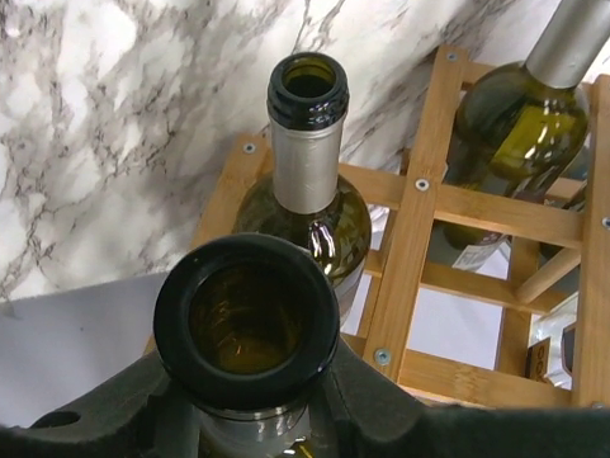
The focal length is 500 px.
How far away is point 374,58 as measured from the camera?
1.056 feet

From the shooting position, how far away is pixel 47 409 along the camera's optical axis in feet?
1.181

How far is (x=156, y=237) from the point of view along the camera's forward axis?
36.2 centimetres

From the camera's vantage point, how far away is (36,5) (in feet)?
0.620

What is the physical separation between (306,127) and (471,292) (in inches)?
9.81

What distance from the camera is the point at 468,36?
353 mm

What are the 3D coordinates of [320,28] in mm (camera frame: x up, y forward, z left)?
(110, 277, -8)

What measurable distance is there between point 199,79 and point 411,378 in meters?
0.188

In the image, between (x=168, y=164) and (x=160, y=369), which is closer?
(x=160, y=369)

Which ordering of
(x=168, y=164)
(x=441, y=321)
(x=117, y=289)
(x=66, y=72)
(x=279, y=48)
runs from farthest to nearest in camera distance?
(x=441, y=321) → (x=117, y=289) → (x=168, y=164) → (x=279, y=48) → (x=66, y=72)

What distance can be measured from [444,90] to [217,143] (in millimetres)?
148

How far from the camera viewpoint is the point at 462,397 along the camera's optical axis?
0.244 m

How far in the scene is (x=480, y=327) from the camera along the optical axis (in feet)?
2.120

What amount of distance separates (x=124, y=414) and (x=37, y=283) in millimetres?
312

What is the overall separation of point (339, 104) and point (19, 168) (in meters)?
0.172

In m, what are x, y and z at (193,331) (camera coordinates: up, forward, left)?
(-0.019, 0.091, 0.021)

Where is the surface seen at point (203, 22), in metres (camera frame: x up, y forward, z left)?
(0.097, 0.234, 0.048)

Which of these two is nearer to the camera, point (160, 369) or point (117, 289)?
point (160, 369)

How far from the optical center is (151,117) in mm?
266

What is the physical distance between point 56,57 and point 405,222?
190mm

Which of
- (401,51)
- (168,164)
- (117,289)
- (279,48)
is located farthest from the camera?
(117,289)

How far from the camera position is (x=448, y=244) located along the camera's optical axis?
0.390m

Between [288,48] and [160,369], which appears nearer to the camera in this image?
[160,369]
